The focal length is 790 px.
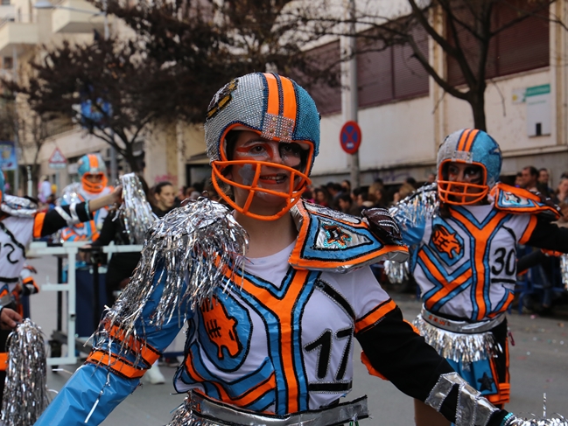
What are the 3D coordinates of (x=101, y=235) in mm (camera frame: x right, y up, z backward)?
(-1821, -227, -7837)

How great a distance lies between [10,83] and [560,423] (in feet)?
93.4

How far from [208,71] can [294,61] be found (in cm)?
368

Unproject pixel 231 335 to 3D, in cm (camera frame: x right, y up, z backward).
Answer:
(-15, -35, -227)

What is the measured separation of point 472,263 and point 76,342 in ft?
15.6

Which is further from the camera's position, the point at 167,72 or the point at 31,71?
the point at 31,71

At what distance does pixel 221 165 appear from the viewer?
2331 mm

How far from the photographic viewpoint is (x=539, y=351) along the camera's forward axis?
27.1ft

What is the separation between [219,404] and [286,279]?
16.5 inches

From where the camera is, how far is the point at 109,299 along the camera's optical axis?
7.75m

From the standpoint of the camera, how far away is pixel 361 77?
20401 millimetres

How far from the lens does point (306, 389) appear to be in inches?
90.3

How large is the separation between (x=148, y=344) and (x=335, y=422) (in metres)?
0.60

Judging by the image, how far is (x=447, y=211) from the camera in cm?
452

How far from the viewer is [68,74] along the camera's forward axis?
25723 millimetres

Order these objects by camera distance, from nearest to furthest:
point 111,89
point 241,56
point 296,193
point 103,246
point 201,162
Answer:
point 296,193 < point 103,246 < point 241,56 < point 111,89 < point 201,162

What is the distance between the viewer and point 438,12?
50.1 feet

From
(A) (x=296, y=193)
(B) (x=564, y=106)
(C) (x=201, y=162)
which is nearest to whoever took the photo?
(A) (x=296, y=193)

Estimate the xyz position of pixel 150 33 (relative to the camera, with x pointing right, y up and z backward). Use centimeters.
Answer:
(-344, 461, -2021)

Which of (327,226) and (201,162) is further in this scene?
(201,162)

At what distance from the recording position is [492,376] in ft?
14.3

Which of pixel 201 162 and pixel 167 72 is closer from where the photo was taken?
pixel 167 72

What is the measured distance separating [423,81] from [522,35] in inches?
132
